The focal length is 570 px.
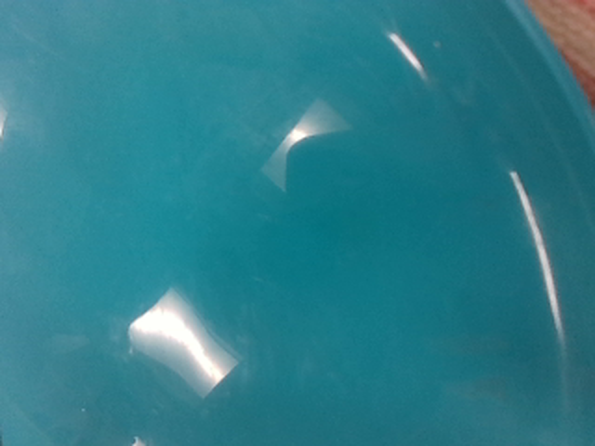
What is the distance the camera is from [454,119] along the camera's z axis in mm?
73

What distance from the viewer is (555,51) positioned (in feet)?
0.200

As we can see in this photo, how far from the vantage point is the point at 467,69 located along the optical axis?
6.9cm

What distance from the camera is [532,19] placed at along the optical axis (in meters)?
0.061

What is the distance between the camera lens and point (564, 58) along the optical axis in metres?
0.065
